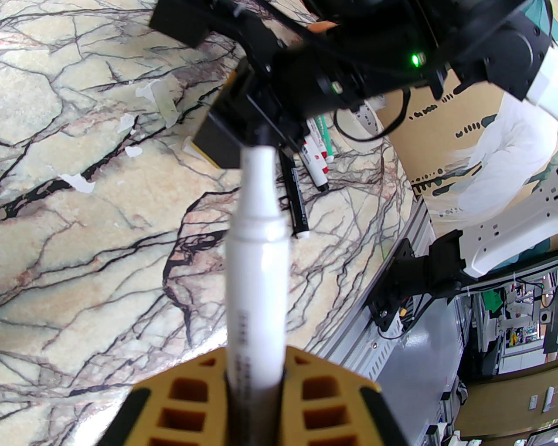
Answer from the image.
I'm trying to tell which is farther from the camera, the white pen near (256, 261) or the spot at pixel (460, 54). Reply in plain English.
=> Between the spot at pixel (460, 54) and the white pen near (256, 261), the one that lies farther from the camera is the spot at pixel (460, 54).
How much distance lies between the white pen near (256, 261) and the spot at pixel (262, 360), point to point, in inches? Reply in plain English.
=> Straight-line distance, the white pen near (256, 261) to the spot at pixel (262, 360): 1.0 inches.
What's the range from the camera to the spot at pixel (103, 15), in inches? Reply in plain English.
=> In camera coordinates, the spot at pixel (103, 15) has a depth of 9.4 inches.
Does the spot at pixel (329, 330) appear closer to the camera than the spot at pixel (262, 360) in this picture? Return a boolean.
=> false
